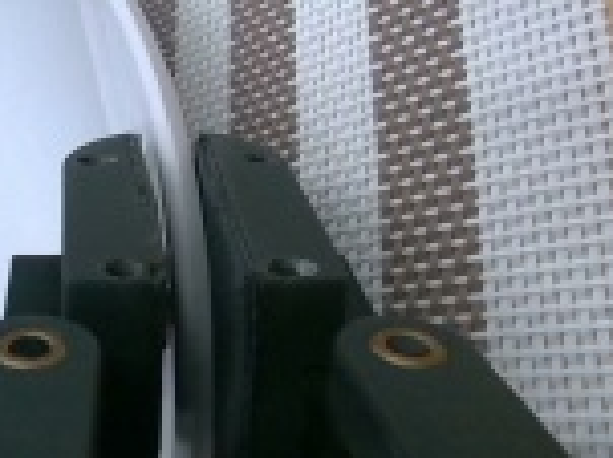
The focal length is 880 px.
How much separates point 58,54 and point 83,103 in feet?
0.046

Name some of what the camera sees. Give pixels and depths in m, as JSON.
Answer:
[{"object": "placemat", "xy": [412, 79], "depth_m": 0.102}]

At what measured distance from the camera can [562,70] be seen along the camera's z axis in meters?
0.091

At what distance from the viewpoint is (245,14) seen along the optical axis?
0.398 ft

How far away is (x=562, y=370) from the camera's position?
0.279ft

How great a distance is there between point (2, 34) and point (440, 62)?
3.58 inches

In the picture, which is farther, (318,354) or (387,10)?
(387,10)

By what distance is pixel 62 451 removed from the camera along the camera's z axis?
2.20 inches

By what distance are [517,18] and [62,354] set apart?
59 mm

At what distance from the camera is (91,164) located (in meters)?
0.091

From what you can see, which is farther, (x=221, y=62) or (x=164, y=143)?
(x=221, y=62)

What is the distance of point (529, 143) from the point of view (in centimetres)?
9.2

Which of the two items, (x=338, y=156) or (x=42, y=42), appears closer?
(x=338, y=156)

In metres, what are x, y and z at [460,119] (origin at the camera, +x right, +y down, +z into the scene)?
(0.015, -0.012, 0.097)

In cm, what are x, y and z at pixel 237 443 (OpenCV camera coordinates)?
(-0.6, 1.8, 7.7)

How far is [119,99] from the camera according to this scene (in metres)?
0.121

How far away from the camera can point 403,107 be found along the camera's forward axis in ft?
0.333

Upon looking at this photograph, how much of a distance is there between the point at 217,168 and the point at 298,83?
27 mm
